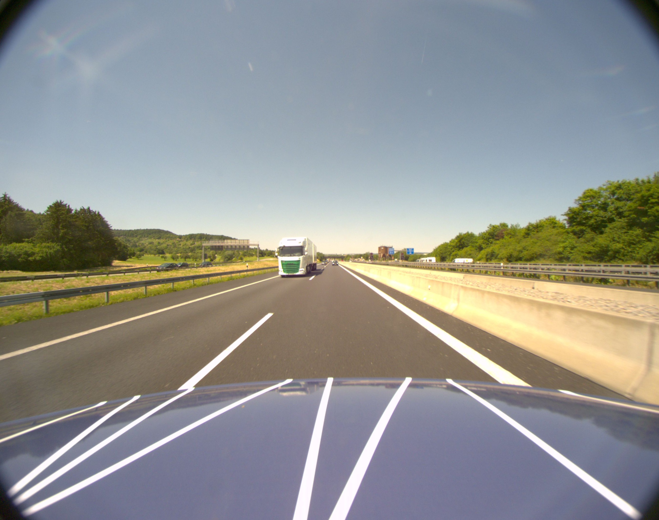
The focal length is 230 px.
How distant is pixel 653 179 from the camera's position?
1332 inches

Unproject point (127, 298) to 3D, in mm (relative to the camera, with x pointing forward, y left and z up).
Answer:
(11109, 9763, -1721)

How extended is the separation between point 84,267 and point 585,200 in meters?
119

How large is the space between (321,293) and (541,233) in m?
63.3

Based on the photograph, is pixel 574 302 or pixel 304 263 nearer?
pixel 574 302

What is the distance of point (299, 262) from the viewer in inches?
842

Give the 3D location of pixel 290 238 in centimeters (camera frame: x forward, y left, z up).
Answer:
(2407, 421, 247)

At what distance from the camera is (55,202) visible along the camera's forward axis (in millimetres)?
57491

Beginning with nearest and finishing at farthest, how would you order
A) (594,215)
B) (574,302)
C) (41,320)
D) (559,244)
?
1. (574,302)
2. (41,320)
3. (594,215)
4. (559,244)

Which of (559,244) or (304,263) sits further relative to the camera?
(559,244)

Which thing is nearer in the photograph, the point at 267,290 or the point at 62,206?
the point at 267,290

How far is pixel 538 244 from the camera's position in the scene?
160ft

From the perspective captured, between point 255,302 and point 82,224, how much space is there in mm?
77844

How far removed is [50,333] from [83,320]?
144 cm

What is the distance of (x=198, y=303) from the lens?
9.61m

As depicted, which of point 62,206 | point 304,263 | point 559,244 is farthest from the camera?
point 62,206

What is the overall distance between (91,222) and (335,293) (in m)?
99.3

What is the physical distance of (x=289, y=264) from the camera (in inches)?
838

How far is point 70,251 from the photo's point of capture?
177 feet

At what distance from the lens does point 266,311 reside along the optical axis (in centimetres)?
771

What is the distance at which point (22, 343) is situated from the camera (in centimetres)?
520

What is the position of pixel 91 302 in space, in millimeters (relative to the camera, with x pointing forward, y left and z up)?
(11046, 11436, -1923)

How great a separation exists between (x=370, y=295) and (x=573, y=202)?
55.8m
